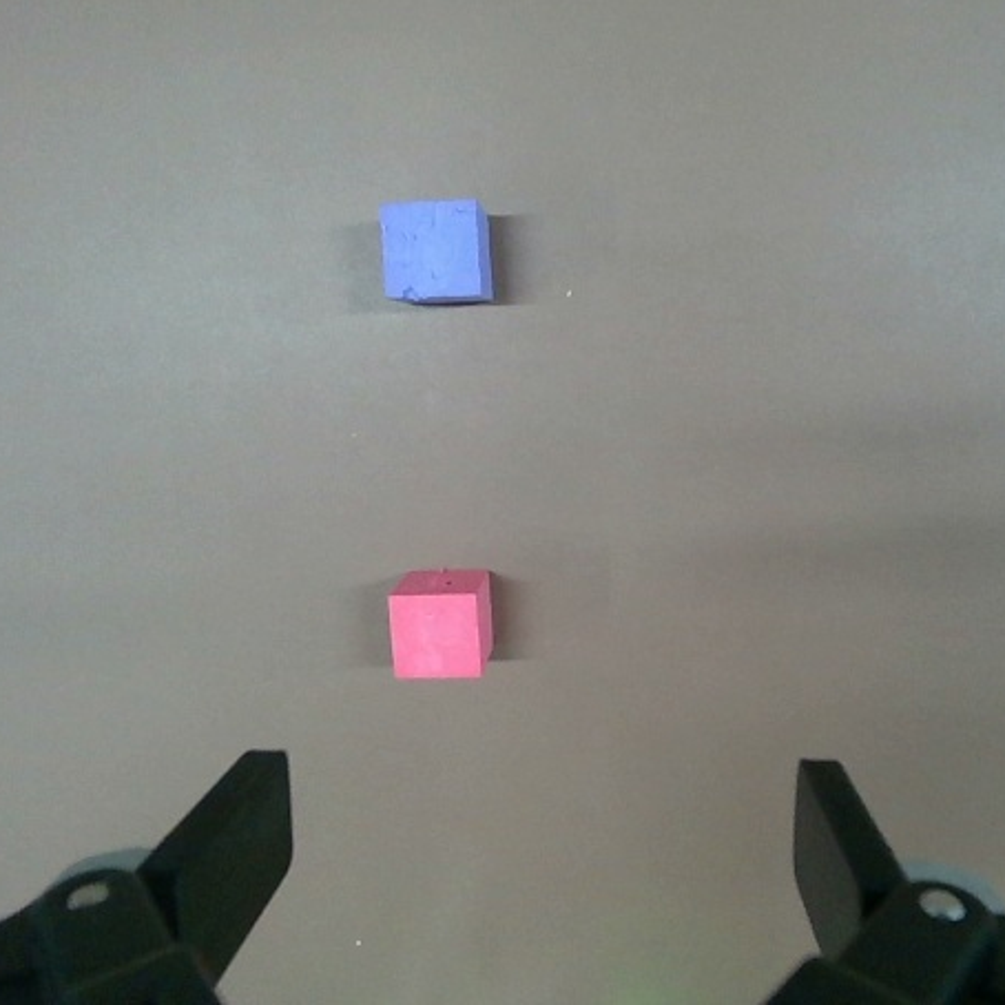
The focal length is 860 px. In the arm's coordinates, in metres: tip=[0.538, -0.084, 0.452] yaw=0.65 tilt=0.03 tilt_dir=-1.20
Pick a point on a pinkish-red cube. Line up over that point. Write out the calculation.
Pinkish-red cube: pixel (439, 623)
Spot straight below the gripper: (589, 494)
Offset right in the picture ≈ -0.102 m
Offset up in the picture ≈ -0.077 m
Picture right, in the arm's axes = (cos(yaw), sin(yaw)) = (cos(0.65), sin(0.65)) = (0.796, 0.605)
Picture up, in the arm's axes = (-sin(yaw), cos(yaw)) = (-0.605, 0.796)
Move = offset right * picture right + offset up * picture up = -0.102 * (0.796, 0.605) + (-0.077) * (-0.605, 0.796) = (-0.035, -0.123) m
Target = tip + move = (0.538, -0.084) + (-0.035, -0.123) = (0.503, -0.207) m
Distance to move = sqrt((-0.035)^2 + (-0.123)^2) = 0.128 m
Lined up to begin with (within 0.02 m)? 0.128 >= 0.02, so no
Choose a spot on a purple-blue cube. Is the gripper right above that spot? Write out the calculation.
Purple-blue cube: pixel (434, 246)
Spot straight below the gripper: (589, 494)
Offset right in the picture ≈ -0.092 m
Offset up in the picture ≈ 0.167 m
Picture right, in the arm's axes = (cos(yaw), sin(yaw)) = (cos(0.65), sin(0.65)) = (0.796, 0.605)
Picture up, in the arm's axes = (-sin(yaw), cos(yaw)) = (-0.605, 0.796)
Move = offset right * picture right + offset up * picture up = -0.092 * (0.796, 0.605) + 0.167 * (-0.605, 0.796) = (-0.174, 0.077) m
Target = tip + move = (0.538, -0.084) + (-0.174, 0.077) = (0.364, -0.007) m
Distance to move = sqrt((-0.174)^2 + 0.077^2) = 0.190 m
Lined up (within 0.02 m)? 0.190 >= 0.02, so no
